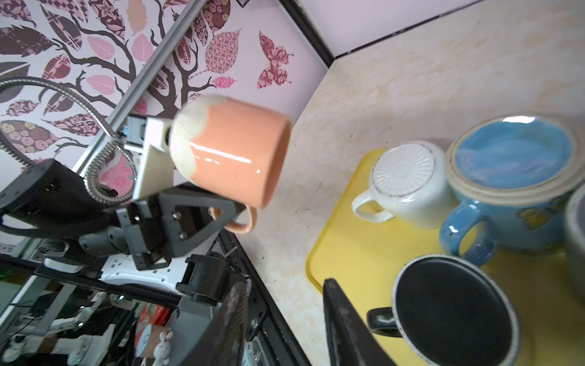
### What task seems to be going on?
A robot arm seems to be moving mugs to or from a yellow tray.

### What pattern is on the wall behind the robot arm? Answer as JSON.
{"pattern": "tree branches with pink and dark red leaves and a butterfly"}

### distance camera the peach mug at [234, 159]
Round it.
approximately 16 cm

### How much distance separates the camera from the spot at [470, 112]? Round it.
approximately 32 cm

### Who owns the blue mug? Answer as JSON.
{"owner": null, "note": "can't tell from the photo"}

